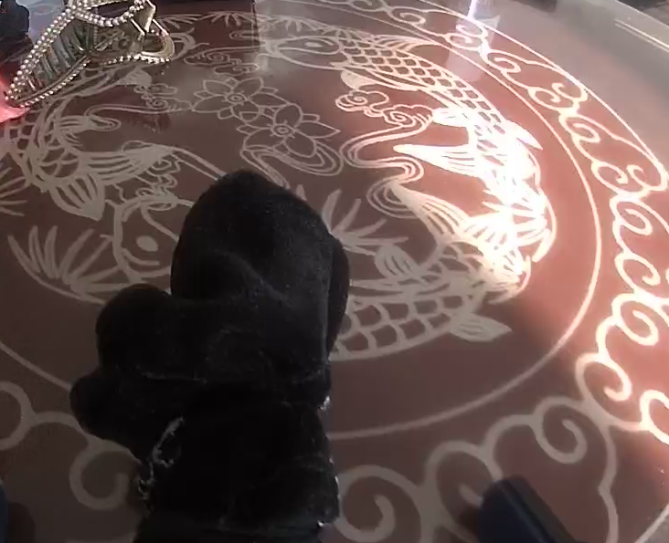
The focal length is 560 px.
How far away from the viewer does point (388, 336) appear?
0.144 meters

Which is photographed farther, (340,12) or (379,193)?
(340,12)

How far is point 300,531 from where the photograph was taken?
8.3 cm

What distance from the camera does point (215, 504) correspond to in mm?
82

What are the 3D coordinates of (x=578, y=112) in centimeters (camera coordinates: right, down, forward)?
(11.7, -7.5, 24.1)

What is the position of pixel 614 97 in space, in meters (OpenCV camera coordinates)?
(0.151, -0.093, 0.263)

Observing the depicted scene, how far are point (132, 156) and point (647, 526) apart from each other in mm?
191

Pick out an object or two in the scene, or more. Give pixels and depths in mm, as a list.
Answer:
- round table (642, 422): 137 mm
- black velvet bow (230, 450): 87 mm

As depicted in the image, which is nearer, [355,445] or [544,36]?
[355,445]

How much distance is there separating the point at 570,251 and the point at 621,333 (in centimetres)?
3.3

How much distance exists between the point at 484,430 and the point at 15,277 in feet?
0.431

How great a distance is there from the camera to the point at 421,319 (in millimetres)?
149

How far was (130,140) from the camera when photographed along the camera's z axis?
7.27 inches

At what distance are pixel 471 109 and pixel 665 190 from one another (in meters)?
0.093

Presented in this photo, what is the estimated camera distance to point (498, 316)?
15.4 centimetres

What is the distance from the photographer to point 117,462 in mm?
111

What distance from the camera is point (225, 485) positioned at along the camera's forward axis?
0.084 metres

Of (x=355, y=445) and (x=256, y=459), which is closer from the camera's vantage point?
(x=256, y=459)
